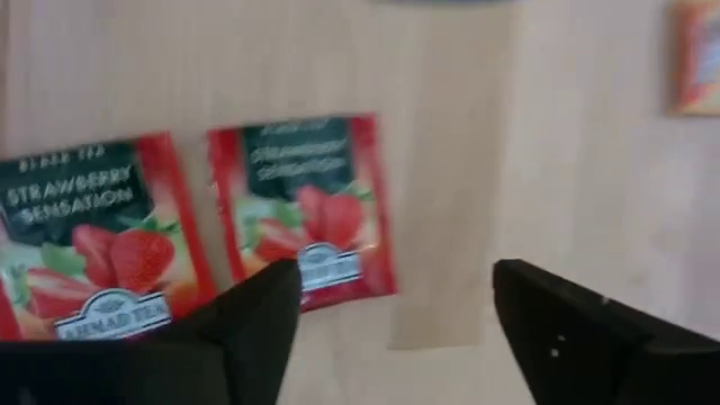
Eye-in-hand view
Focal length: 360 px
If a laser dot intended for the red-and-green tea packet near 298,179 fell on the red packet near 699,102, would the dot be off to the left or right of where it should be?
right
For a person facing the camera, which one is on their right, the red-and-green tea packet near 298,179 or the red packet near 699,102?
the red-and-green tea packet
